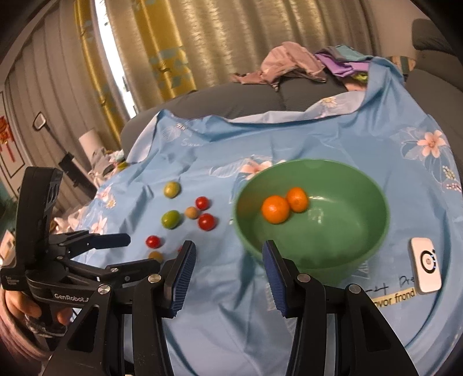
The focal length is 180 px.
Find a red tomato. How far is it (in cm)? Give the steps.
Pixel: (206, 222)
Opposite edges: (206, 213), (206, 230)
Apparent span = 230 - 213 = 17 px
True span ≈ 3.1 cm
Depth = focal length × true span / apparent span = 180 × 3.1 / 17 = 32.8 cm
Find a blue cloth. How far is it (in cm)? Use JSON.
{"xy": [229, 329], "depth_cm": 16.0}
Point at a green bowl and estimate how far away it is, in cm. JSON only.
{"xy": [343, 226], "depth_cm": 23.3}
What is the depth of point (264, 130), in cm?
60.4
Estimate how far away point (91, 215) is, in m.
0.464
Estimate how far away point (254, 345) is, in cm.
14.3
